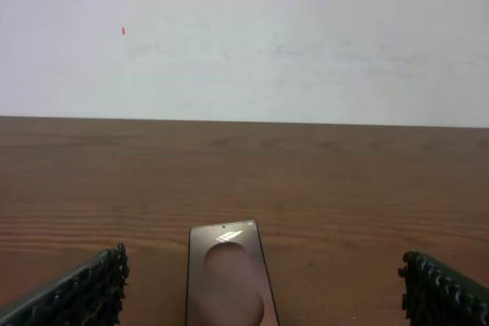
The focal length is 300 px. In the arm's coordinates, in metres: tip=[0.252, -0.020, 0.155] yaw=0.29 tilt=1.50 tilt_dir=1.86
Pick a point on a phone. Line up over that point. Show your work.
Phone: at (230, 297)
Where the gripper would land: below the picture
Gap right in the picture ≈ -0.026 m
Gap up in the picture ≈ 0.099 m
Picture right, in the arm's axes = (cos(yaw), sin(yaw)) = (cos(0.29), sin(0.29)) = (0.958, 0.286)
Picture up, in the arm's axes = (-sin(yaw), cos(yaw)) = (-0.286, 0.958)
Move = gap right * picture right + gap up * picture up = -0.026 * (0.958, 0.286) + 0.099 * (-0.286, 0.958) = (-0.053, 0.087) m
Goal = tip + move = (0.252, -0.020) + (-0.053, 0.087) = (0.199, 0.067) m
Length of the move = sqrt((-0.053)^2 + 0.087^2) = 0.102 m
Already lined up (within 0.02 m)? 0.102 >= 0.02, so no
